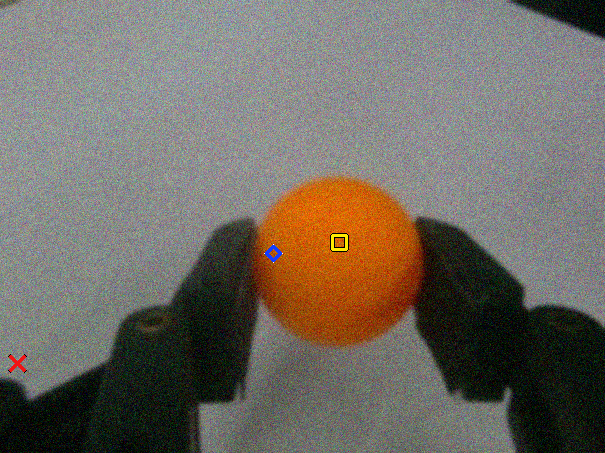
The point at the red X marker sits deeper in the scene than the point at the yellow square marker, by 6.1 cm.
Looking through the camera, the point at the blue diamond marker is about 7.9 cm away.
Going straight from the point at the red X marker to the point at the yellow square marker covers 12.4 cm.
